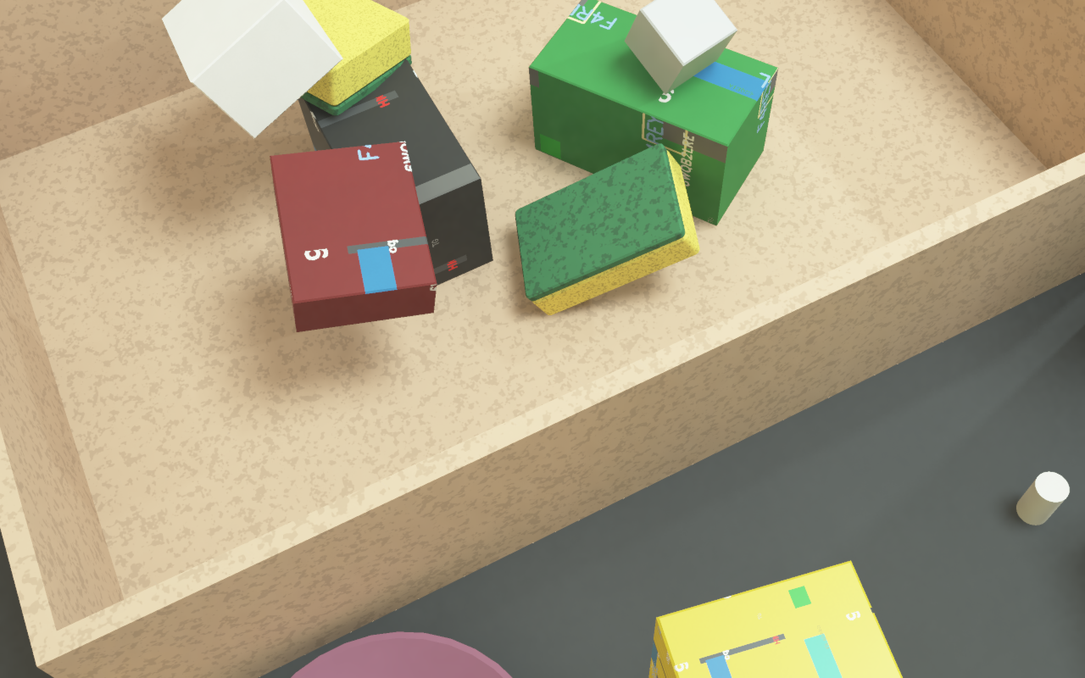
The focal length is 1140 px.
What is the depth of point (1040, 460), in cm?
59.8
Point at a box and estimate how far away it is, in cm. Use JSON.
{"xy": [353, 236], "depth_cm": 55.5}
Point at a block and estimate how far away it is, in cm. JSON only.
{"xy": [679, 39], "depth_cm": 60.5}
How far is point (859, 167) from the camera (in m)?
0.699
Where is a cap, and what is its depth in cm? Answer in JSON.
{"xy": [1043, 498], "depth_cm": 55.6}
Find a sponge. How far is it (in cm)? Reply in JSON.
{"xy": [605, 230], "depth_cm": 62.5}
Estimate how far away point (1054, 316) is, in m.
0.642
